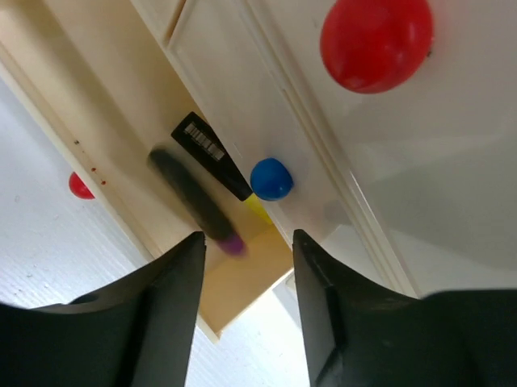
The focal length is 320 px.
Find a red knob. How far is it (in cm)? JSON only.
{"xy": [376, 40], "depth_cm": 5.3}
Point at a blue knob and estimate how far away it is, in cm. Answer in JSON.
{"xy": [271, 178], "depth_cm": 13.5}
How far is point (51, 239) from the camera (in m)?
0.209
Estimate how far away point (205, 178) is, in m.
0.249
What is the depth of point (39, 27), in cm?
19.6
